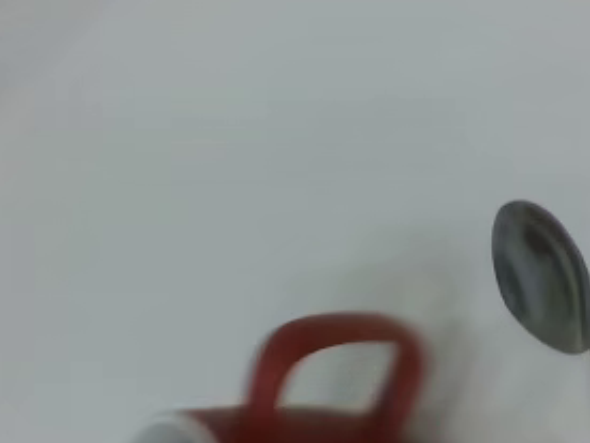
Q: From where this photo was taken, how far away is the surface at <370, 300>?
A: 44.8 centimeters.
Q: Work out how far the surface at <569, 268> is from the camera's viewpoint.
A: 21.2 centimeters.
Q: Find the distance between the surface at <204, 37> and the camera.
A: 56.7 centimeters.
Q: Not the pixel distance, the real one: how far is the surface at <458, 108> from the surface at <548, 103>?
A: 3.9 centimeters.
Q: Between the surface at <137, 63> and the surface at <548, 103>, which is at greater depth?
A: The surface at <137, 63>.
